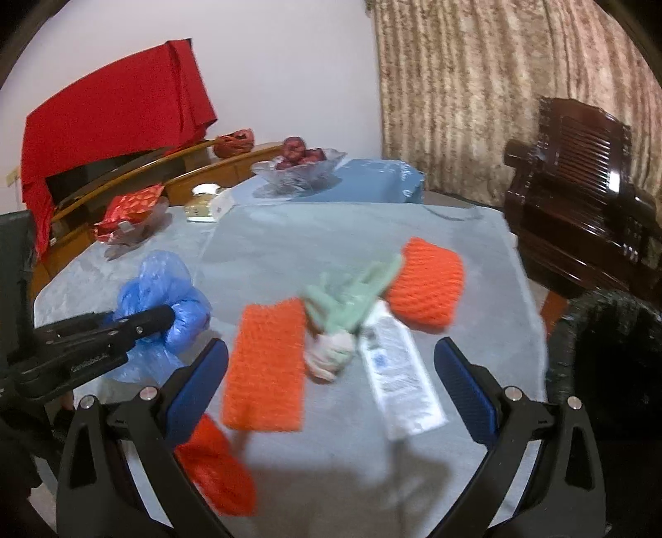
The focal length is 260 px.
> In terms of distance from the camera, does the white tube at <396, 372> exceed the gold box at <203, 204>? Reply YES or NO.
NO
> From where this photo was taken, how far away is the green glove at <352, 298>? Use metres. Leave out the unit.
0.221
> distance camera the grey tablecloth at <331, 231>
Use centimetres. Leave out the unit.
42.2
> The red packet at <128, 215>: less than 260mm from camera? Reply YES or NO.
NO
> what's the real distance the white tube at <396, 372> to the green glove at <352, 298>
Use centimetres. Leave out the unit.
7.5
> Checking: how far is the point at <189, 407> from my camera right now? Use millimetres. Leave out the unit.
67
